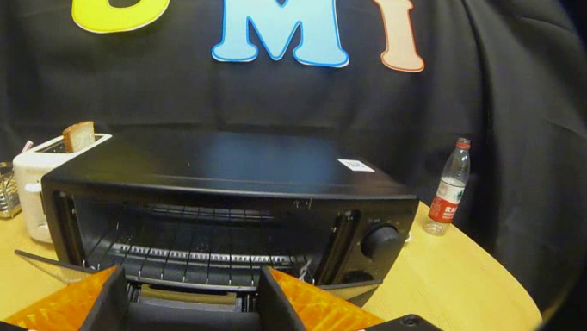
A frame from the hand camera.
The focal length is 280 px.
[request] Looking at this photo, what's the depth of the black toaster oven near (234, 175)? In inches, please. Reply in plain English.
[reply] Looks like 8.9 inches.
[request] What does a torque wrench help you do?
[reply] It helps you tighten a bolt or nut to a specific torque.
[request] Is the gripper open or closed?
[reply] It's open.
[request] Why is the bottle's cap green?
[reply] The bottle's cap is actually red, not green.
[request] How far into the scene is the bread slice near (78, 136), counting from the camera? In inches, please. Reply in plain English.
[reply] Its depth is about 14.4 inches.
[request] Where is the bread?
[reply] The bread is sticking out of the top of the white toaster.
